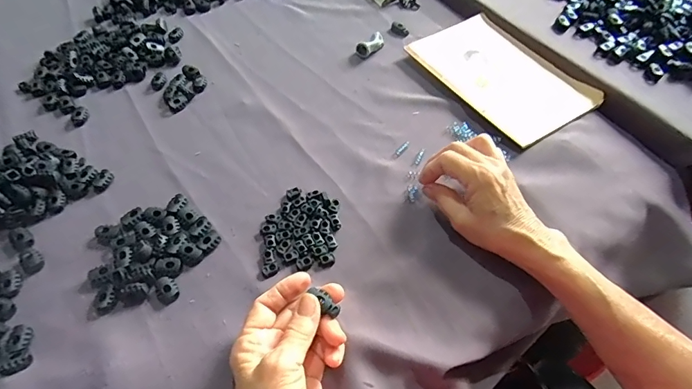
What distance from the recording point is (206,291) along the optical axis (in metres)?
0.356

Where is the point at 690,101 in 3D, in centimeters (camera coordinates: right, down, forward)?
(39.7, -10.7, 47.3)

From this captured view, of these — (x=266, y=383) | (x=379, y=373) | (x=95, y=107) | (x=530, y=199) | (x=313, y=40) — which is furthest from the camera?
(x=313, y=40)

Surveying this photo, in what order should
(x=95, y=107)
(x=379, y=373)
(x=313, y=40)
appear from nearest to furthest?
(x=379, y=373)
(x=95, y=107)
(x=313, y=40)

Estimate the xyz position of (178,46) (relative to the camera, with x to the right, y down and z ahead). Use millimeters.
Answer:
(-224, -198, 543)

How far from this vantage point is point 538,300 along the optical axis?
0.364 metres

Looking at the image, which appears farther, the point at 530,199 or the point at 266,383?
the point at 530,199

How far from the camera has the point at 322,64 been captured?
54.3 centimetres

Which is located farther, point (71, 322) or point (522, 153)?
point (522, 153)

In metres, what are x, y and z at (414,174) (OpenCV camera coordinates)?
(0.072, -0.021, 0.430)

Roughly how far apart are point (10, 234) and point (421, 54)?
0.495 m

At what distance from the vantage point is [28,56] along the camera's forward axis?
0.535m

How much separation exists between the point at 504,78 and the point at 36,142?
0.553 meters

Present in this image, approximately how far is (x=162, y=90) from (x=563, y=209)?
0.472 meters

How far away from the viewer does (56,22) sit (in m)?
0.586

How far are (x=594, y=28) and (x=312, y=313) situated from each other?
53.4 centimetres

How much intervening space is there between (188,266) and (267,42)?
1.130 feet

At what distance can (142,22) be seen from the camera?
587 mm

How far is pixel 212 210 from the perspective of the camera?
0.403m

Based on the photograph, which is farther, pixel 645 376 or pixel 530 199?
pixel 530 199

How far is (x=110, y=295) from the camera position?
0.346 meters

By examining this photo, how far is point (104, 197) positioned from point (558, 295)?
43.6 centimetres

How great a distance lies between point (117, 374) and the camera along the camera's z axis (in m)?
0.306
